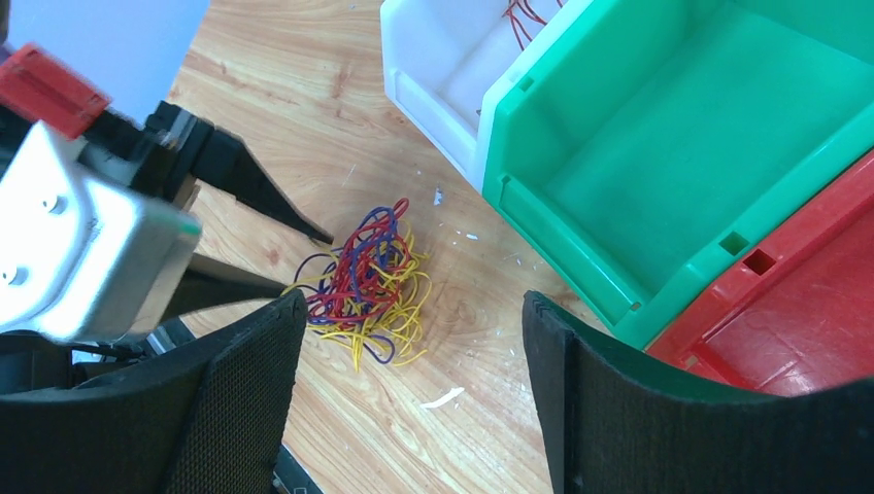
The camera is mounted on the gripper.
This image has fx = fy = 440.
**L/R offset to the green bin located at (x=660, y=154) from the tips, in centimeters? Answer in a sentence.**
The horizontal offset in the image from the tool tip to the green bin located at (x=660, y=154) is 13.1 cm to the right.

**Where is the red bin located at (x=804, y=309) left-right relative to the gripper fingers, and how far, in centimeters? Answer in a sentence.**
I need to move sideways to line up with the red bin located at (x=804, y=309), and the move is 17.1 cm to the right.

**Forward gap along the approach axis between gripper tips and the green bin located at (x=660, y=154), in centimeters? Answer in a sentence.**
The forward distance from the fingertips along the approach axis to the green bin located at (x=660, y=154) is 11.4 cm.

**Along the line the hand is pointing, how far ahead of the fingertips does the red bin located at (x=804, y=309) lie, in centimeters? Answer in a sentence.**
Along the tool axis, the red bin located at (x=804, y=309) sits beyond the tool tip by 2.3 cm.

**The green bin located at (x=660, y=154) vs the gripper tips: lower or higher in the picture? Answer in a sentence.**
In the picture, the green bin located at (x=660, y=154) appears higher than the gripper tips.

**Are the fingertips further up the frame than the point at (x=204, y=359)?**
Yes.

